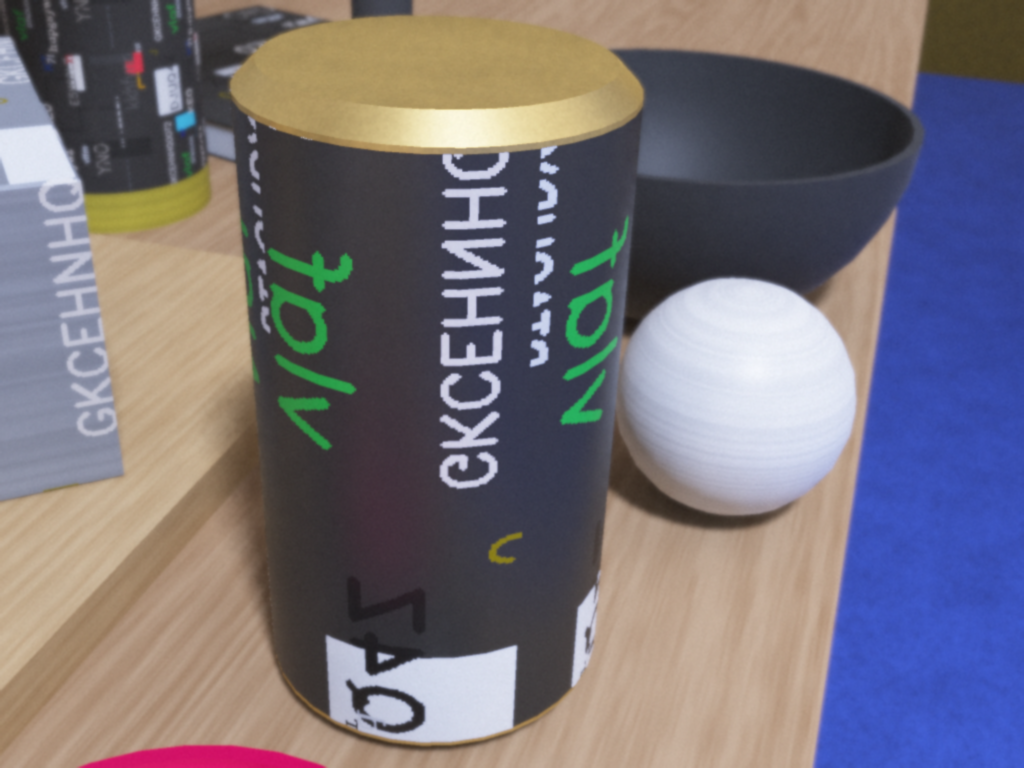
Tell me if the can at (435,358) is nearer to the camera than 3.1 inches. No.
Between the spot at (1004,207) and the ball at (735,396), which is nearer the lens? ball at (735,396)
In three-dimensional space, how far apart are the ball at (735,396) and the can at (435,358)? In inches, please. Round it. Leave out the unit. 4
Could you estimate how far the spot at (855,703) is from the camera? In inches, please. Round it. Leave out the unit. 49
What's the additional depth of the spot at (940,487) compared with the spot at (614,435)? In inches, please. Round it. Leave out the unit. 50
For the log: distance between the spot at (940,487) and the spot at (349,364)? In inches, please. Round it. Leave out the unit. 61
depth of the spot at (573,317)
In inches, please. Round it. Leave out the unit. 7
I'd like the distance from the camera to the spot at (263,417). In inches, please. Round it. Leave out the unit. 8
